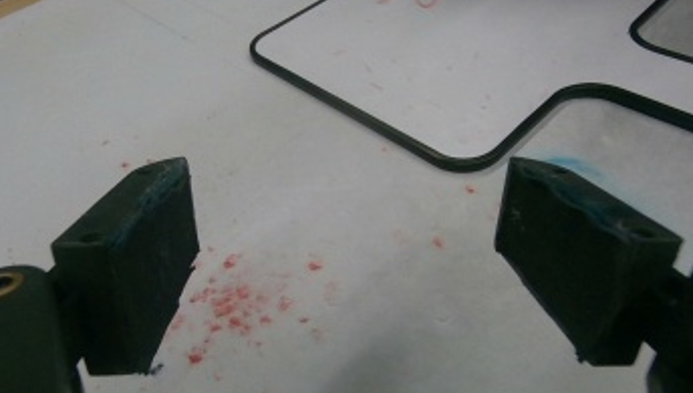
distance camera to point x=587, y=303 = 8.3 centimeters.
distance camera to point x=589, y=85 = 20.4 centimeters.
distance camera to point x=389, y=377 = 13.1 centimeters.
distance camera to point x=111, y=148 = 21.2 centimeters.
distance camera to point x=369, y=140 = 20.0 centimeters.
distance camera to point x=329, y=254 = 16.2 centimeters.
